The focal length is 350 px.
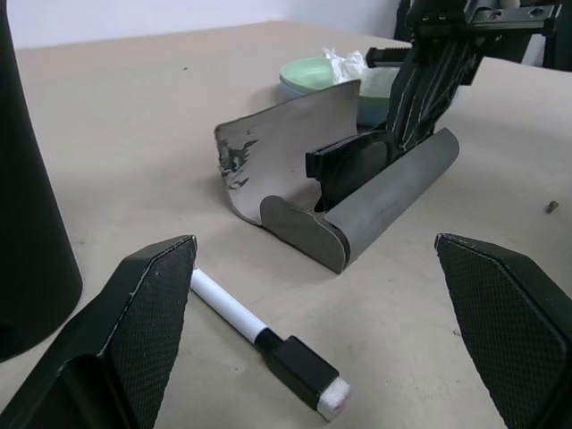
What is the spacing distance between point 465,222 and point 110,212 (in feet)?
0.745

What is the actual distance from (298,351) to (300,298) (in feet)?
0.125

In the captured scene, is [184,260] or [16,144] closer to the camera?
[184,260]

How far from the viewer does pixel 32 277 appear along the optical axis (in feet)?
0.460

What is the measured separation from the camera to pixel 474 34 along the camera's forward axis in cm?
20.1

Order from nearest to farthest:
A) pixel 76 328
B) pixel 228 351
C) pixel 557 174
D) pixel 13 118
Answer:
pixel 76 328, pixel 13 118, pixel 228 351, pixel 557 174

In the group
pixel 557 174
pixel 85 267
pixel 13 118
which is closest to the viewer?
pixel 13 118

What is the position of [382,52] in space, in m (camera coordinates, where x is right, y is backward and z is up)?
(0.075, -0.274, 0.131)

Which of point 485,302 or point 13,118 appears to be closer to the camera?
point 485,302

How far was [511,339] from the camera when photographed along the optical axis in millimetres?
68

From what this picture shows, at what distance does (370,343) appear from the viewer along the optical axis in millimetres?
149

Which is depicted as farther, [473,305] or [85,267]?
[85,267]

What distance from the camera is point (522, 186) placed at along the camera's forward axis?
10.17 inches

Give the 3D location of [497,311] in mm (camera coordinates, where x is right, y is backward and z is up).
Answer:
(44, -73, -20)

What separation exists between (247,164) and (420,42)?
13.5 centimetres

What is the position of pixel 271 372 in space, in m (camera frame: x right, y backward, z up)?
(-0.006, -0.138, -0.061)

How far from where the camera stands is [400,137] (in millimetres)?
217

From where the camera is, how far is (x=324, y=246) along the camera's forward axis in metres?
0.179

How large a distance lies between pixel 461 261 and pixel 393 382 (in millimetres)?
70

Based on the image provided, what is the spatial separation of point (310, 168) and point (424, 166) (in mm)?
92

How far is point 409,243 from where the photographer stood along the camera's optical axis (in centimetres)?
20.3

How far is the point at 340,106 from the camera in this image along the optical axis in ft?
0.878

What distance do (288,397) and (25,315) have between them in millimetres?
112
